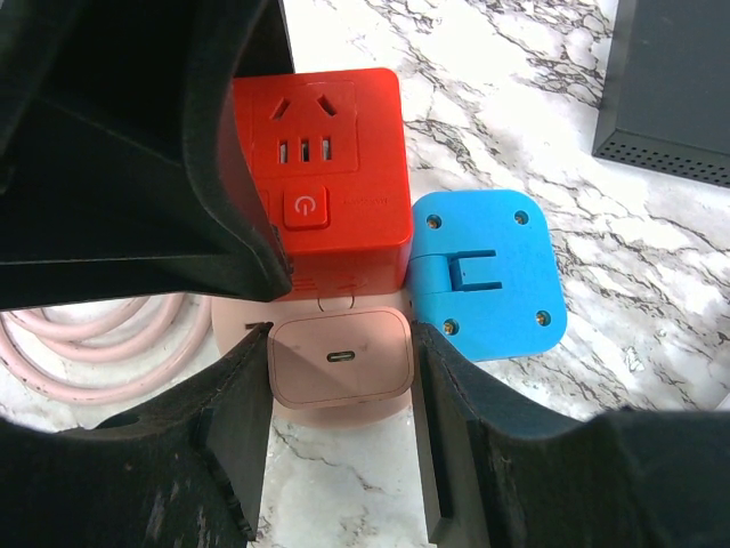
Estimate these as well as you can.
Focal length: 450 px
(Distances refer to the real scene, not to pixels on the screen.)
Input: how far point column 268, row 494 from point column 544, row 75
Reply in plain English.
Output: Approximately 24.4 cm.
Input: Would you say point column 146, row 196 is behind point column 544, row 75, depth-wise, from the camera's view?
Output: No.
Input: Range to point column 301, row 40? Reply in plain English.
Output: The camera is 24.2 cm from point column 301, row 40.
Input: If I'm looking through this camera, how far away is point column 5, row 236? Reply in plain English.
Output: About 7.0 cm from the camera.
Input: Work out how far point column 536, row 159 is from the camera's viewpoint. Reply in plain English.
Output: I'd estimate 22.2 cm.
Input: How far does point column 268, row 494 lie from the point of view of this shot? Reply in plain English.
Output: About 19.1 cm from the camera.
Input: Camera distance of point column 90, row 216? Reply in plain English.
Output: It's 7.8 cm away.
